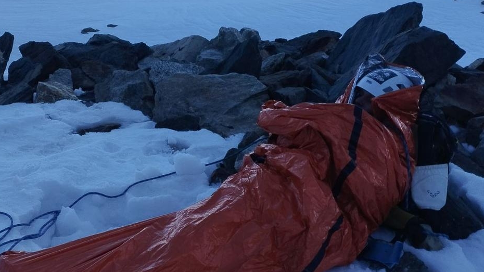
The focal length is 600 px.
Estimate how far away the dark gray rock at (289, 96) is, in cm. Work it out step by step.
Endpoints: (272, 97), (306, 94)
Real span ~ 32.7 cm
Span in pixels = sqrt((306 - 272)**2 + (97 - 94)**2) = 34 px
Distance from the camera = focal length * real span / span in pixels = 600 * 32.7 / 34 = 577.1 cm
